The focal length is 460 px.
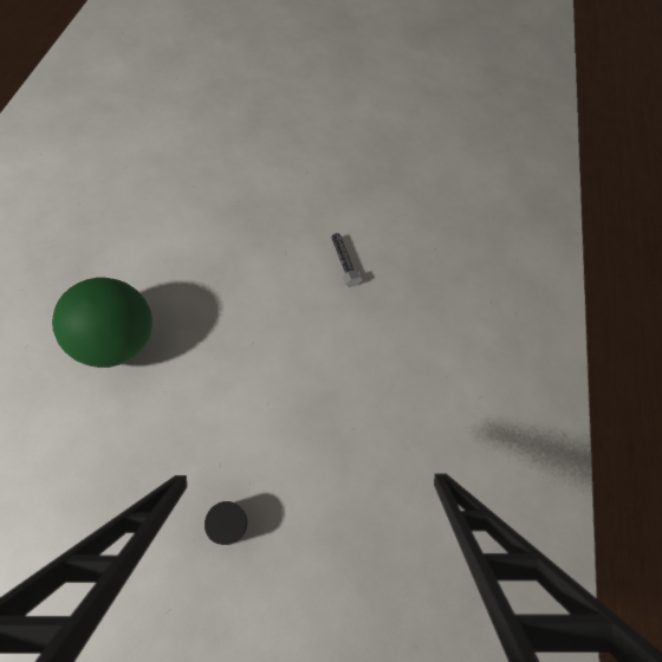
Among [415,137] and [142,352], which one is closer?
[142,352]

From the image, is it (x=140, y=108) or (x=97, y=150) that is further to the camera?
(x=140, y=108)

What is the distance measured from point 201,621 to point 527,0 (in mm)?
698

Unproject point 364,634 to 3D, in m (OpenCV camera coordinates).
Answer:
(0.019, 0.171, 0.259)

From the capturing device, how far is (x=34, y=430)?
0.939 feet

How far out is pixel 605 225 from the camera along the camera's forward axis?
150.8 cm

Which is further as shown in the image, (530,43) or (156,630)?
(530,43)

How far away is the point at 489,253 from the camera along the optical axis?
1.256 ft

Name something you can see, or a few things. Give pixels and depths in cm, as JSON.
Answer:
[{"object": "bolt", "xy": [345, 261], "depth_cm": 35.2}, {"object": "cap", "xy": [226, 523], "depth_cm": 25.7}, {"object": "ball", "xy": [102, 322], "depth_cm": 26.5}]

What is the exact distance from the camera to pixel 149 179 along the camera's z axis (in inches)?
14.87

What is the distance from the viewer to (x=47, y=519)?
26.6 centimetres

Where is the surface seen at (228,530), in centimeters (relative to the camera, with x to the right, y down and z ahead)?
(-5.7, 11.0, 25.5)

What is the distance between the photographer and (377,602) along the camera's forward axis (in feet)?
0.88

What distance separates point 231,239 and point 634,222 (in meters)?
1.61

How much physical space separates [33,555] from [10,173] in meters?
0.29

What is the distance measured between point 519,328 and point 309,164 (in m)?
0.22

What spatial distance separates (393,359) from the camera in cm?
33.3

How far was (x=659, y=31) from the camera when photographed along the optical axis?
2.03 metres
